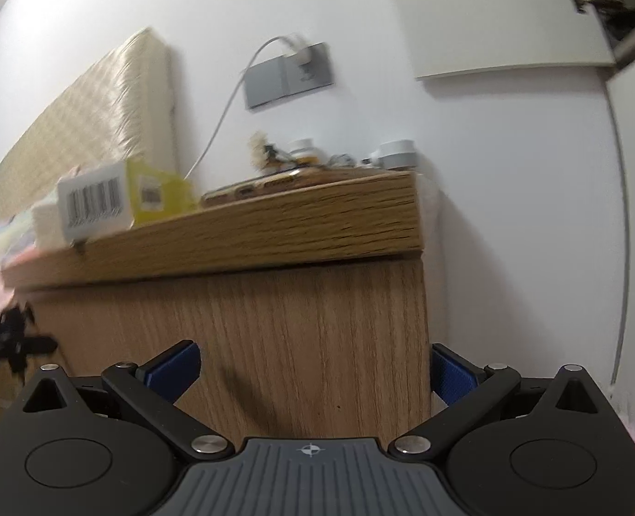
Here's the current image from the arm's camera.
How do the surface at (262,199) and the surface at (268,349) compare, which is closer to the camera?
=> surface at (262,199)
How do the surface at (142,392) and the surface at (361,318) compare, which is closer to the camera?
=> surface at (142,392)
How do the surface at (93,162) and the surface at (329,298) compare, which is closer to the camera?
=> surface at (329,298)
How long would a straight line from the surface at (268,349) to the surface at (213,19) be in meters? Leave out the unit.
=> 0.731
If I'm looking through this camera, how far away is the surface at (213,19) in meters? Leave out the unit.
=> 0.582
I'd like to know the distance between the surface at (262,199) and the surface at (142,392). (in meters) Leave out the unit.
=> 0.074
